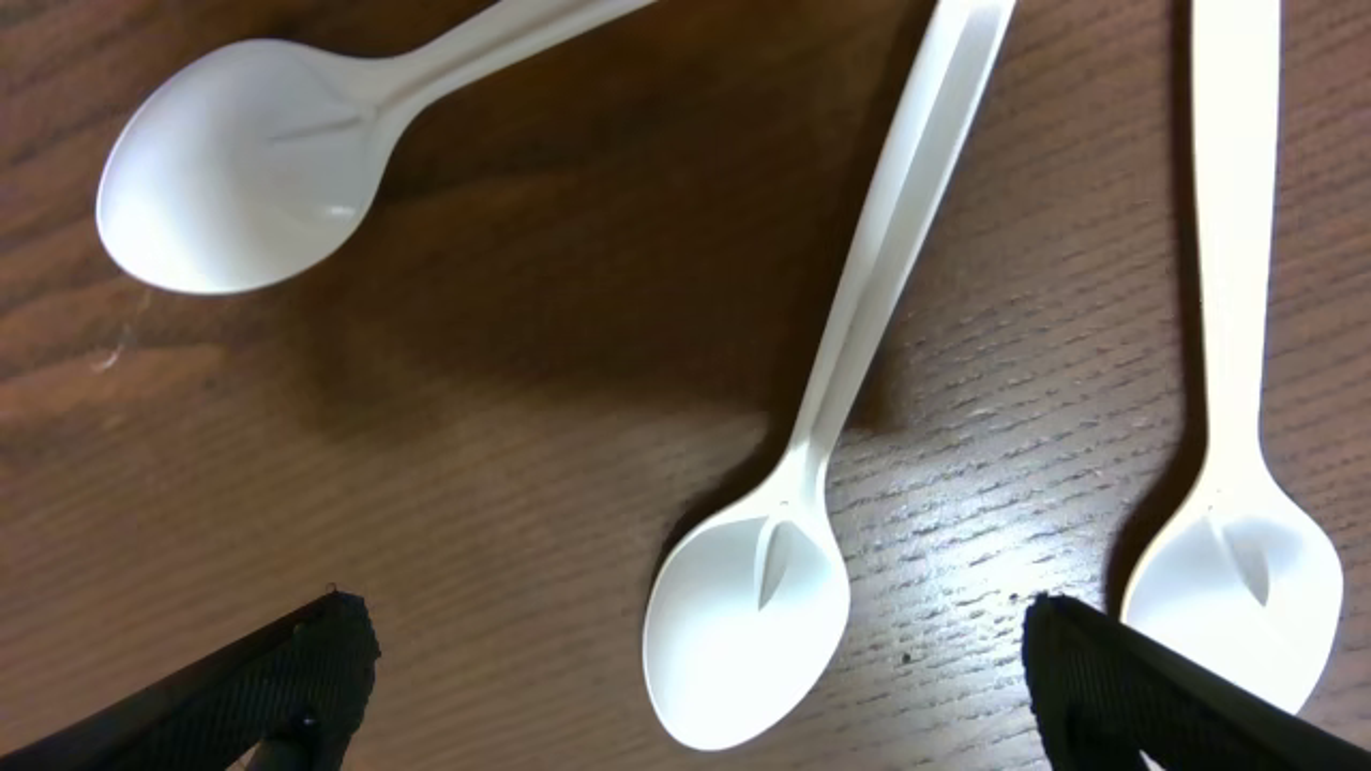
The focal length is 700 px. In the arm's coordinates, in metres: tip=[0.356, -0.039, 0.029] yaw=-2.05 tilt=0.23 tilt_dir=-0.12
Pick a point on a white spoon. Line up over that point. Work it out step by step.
White spoon: at (744, 622)
Where the gripper would land: (701, 521)
Gap right in the image: about 0.008 m
Gap up in the image: about -0.020 m
Image right, in the arm's axes = (cos(yaw), sin(yaw)) = (cos(-2.05), sin(-2.05)) = (-0.461, -0.887)
Image up, in the arm's axes = (-sin(yaw), cos(yaw)) = (0.887, -0.461)
Move = gap right * image right + gap up * image up = 0.008 * (-0.461, -0.887) + (-0.020) * (0.887, -0.461) = (-0.021, 0.002) m
Goal = tip + move = (0.356, -0.039) + (-0.021, 0.002) = (0.335, -0.037) m
Distance to move = sqrt((-0.021)^2 + 0.002^2) = 0.021 m
Lined up to begin with (within 0.02 m)? 0.021 >= 0.02, so no
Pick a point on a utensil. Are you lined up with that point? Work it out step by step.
Utensil: at (1234, 585)
Where the gripper would land: (701, 521)
Gap right in the image: about 0.096 m
Gap up in the image: about -0.007 m
Image right, in the arm's axes = (cos(yaw), sin(yaw)) = (cos(-2.05), sin(-2.05)) = (-0.461, -0.887)
Image up, in the arm's axes = (-sin(yaw), cos(yaw)) = (0.887, -0.461)
Move = gap right * image right + gap up * image up = 0.096 * (-0.461, -0.887) + (-0.007) * (0.887, -0.461) = (-0.050, -0.082) m
Goal = tip + move = (0.356, -0.039) + (-0.050, -0.082) = (0.306, -0.121) m
Distance to move = sqrt((-0.050)^2 + (-0.082)^2) = 0.096 m
Lined up (within 0.02 m)? 0.096 >= 0.02, so no
